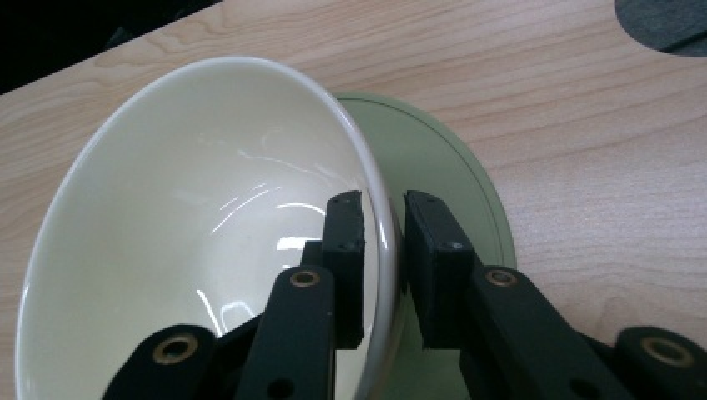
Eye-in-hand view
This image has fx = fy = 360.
Query: Range to the spot at (606, 94), in inches? Return JSON.
Result: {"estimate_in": 4.9}
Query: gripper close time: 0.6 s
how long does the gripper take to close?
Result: it takes 0.6 s to close.
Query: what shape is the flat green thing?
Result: it looks round, like a disc.
Query: Is it more than 4.6 inches from the camera to the spot at (499, 379)? Return JSON.
Result: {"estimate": false}
Query: Depth of the coaster seen at (432, 167) from the viewer, in inches? Return JSON.
Result: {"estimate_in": 5.4}
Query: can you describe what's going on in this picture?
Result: a black gripper has its two fingers on either side of the rim of a glossy off-white bowl. the bowl is tilted over a flat green disc on a light wood-grain surface. there's a dark area in the top left corner and a dark grey curved patch in the top right.
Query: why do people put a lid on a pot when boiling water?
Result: the lid traps heat, so the water boils faster.
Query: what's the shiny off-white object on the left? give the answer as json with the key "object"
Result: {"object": "bowl"}
Query: What depth does the camera see the bowl seen at (209, 232) at, in inches? Return JSON.
Result: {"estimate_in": 6.0}
